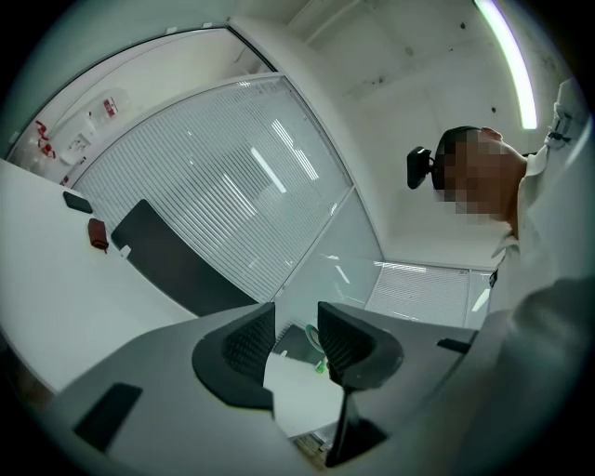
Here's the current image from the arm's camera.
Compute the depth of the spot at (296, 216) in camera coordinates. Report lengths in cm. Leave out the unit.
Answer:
95.0
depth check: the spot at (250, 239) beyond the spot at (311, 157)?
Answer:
no
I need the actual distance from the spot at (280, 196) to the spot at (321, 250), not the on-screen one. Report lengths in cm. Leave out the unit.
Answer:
51.9
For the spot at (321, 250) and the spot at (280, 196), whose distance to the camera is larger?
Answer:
spot at (321, 250)
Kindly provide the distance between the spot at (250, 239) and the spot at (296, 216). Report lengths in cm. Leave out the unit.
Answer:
35.1
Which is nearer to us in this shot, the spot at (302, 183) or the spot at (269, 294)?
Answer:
spot at (269, 294)
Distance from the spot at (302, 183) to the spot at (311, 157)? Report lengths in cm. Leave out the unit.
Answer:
26.8
